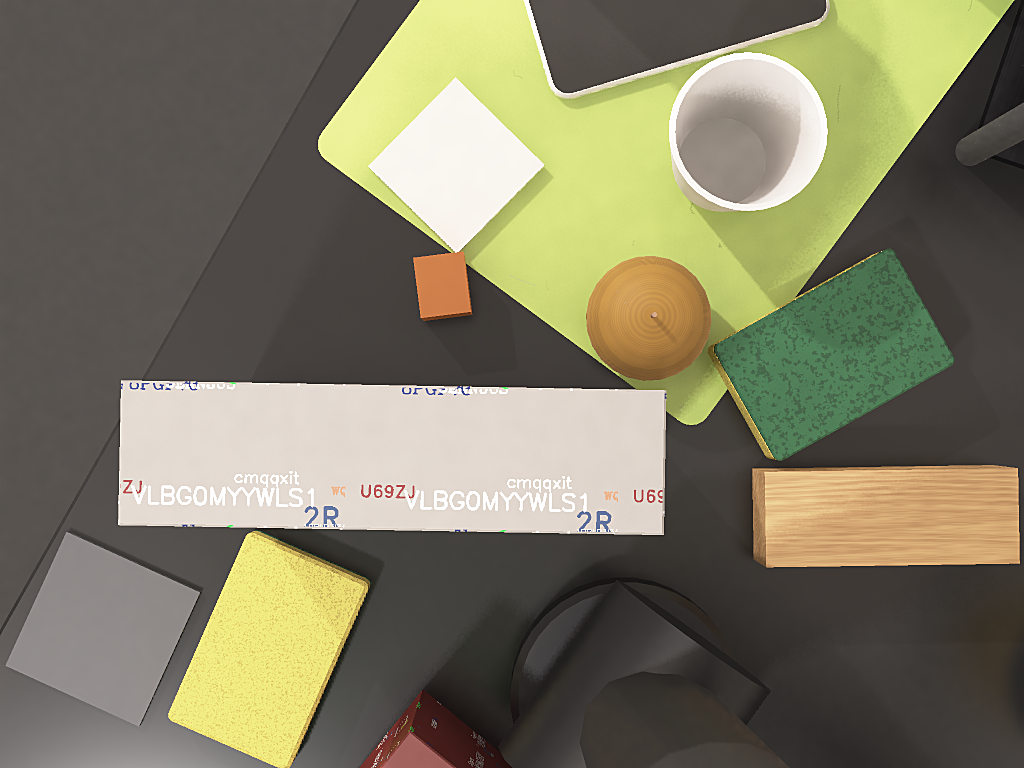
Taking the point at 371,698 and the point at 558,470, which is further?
the point at 371,698

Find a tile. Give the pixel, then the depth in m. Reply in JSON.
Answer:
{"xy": [103, 628], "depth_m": 0.959}

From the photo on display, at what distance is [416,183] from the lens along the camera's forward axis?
3.142 ft

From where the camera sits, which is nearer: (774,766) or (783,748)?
(774,766)

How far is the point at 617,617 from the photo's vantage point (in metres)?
0.849

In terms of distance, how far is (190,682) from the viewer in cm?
93.9

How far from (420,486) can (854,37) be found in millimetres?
439

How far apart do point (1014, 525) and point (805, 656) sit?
0.131 meters

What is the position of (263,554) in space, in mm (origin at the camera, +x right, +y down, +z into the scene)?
(-129, 88, 940)

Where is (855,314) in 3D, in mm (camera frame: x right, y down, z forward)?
(175, -36, 927)

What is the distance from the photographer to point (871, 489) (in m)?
0.917

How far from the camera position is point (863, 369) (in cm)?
92.7

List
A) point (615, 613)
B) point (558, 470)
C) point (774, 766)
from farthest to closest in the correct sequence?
point (615, 613) → point (774, 766) → point (558, 470)

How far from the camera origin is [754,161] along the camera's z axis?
961mm

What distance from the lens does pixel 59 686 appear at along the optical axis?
959mm

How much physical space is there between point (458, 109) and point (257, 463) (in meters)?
0.355

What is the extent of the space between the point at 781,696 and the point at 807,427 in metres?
0.149

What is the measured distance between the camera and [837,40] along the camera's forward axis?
3.170 ft

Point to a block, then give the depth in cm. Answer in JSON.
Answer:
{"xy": [886, 516], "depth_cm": 91.7}
